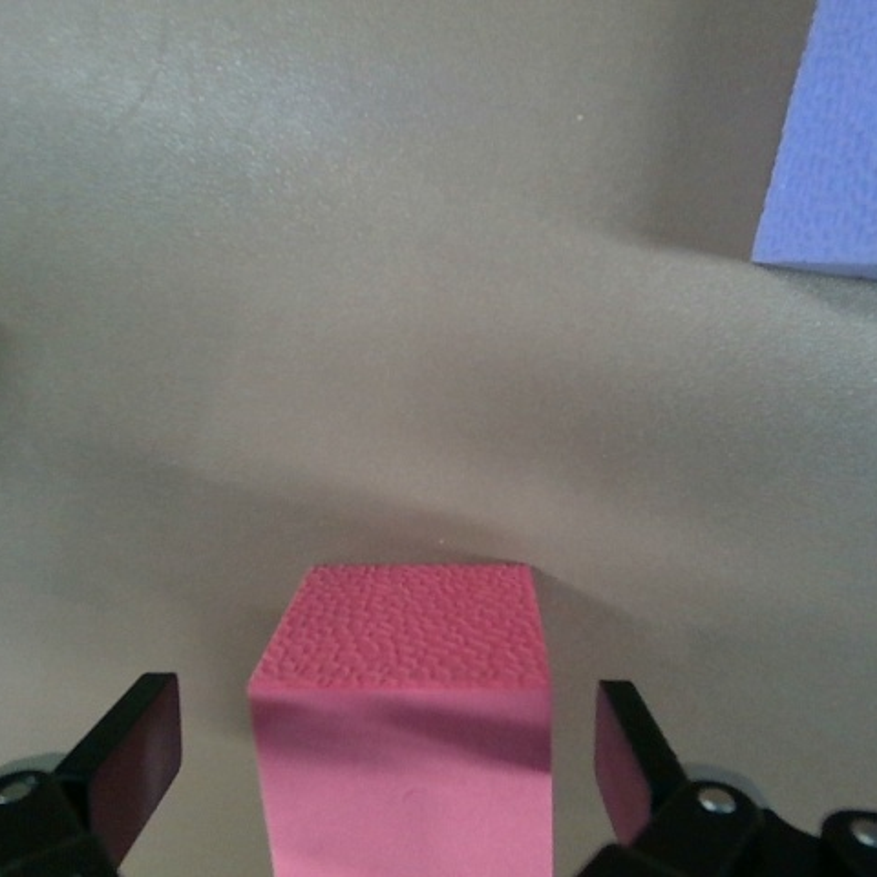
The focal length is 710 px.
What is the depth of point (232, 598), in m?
0.202
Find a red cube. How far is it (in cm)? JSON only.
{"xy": [401, 722], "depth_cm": 13.9}
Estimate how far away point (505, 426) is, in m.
0.183
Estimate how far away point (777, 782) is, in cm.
20.5
